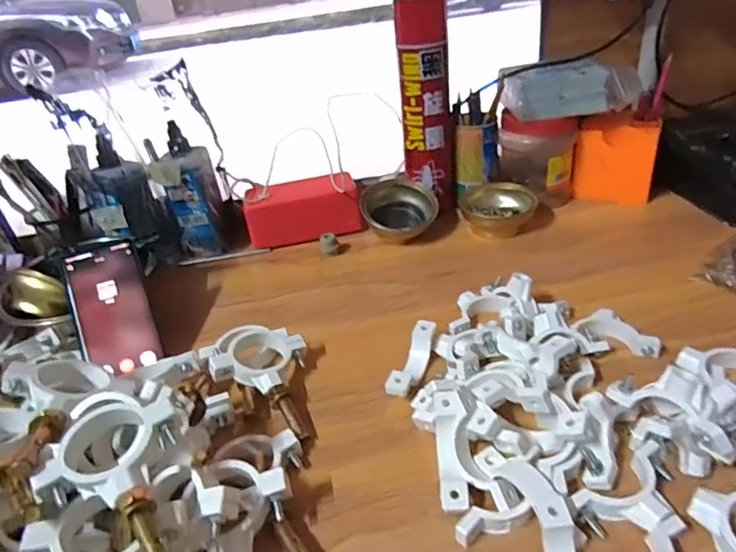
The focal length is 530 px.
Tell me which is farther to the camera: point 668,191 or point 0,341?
point 668,191

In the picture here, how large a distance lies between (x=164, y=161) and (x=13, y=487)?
43.0 cm

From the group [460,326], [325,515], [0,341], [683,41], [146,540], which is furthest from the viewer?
[683,41]

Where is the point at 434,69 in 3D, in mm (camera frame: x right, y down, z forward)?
(79, -246, 630)

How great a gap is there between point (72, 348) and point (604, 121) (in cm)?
69.7

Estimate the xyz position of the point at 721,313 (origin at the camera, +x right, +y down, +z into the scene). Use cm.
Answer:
(34.3, 3.6, 51.4)

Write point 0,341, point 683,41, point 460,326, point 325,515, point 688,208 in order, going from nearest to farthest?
1. point 325,515
2. point 460,326
3. point 0,341
4. point 688,208
5. point 683,41

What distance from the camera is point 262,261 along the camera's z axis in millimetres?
690

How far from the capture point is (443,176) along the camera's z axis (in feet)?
2.36

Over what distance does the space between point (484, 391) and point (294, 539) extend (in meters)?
0.18

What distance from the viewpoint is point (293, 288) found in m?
0.63

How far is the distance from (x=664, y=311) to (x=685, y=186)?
9.47 inches

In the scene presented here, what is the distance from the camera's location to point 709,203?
65.5cm

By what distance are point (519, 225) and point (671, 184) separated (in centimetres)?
22.5

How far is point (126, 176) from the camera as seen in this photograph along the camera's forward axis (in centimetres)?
63.2

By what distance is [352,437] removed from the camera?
0.44 meters

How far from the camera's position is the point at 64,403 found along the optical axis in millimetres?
376

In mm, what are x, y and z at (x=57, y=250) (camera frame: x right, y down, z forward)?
(-369, -31, 628)

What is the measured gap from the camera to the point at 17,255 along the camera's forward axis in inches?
27.81

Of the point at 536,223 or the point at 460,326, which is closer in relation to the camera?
the point at 460,326

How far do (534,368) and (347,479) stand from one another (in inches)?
7.01

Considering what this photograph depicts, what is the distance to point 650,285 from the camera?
0.57 m

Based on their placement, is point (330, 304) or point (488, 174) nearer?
point (330, 304)
